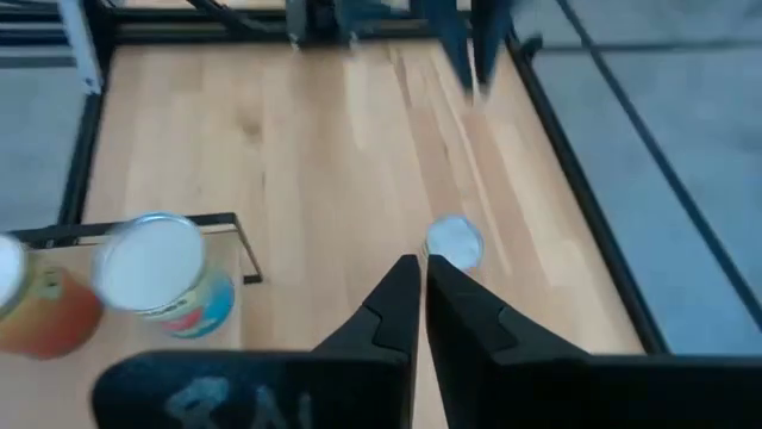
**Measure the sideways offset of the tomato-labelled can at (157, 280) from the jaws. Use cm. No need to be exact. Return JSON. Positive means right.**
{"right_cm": -15}

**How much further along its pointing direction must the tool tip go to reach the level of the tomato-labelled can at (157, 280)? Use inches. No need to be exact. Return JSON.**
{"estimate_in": 5}

